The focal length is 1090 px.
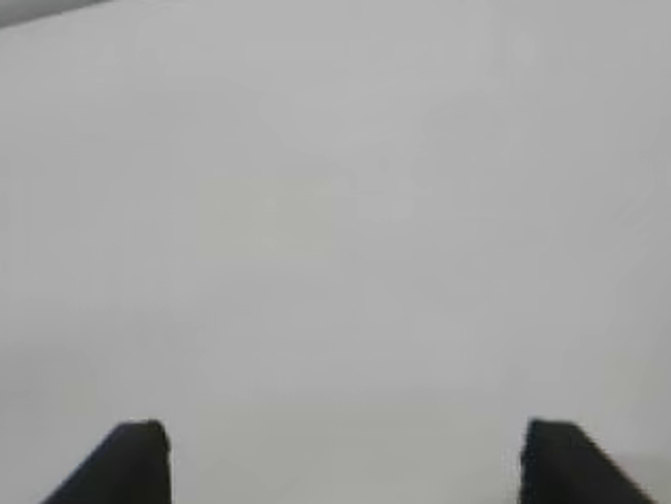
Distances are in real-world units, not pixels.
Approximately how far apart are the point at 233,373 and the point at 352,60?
0.122 meters

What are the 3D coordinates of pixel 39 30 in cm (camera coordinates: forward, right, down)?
(39.3, -10.6, -7.9)

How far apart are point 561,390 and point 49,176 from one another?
179 millimetres

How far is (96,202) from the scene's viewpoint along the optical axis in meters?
0.356

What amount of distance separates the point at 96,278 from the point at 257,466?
82 mm

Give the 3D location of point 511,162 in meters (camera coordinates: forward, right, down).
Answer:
(0.352, 0.057, -0.029)

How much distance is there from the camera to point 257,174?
0.357 meters

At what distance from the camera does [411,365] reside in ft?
1.047

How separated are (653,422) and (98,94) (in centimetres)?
21.1

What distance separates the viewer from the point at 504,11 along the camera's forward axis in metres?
0.384

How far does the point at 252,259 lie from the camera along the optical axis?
34.1 cm

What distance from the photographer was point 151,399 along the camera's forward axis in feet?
1.051

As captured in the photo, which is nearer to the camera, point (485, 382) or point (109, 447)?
point (109, 447)

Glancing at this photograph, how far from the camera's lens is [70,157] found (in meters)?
0.365

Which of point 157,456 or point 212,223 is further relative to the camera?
point 212,223

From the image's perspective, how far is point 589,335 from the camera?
12.58 inches

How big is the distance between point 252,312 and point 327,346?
2.6 cm

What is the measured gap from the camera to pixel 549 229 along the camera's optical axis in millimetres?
338

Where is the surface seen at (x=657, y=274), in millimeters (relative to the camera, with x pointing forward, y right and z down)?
(328, 97, 7)

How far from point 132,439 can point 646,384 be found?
0.743 ft

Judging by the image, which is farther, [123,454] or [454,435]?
[454,435]
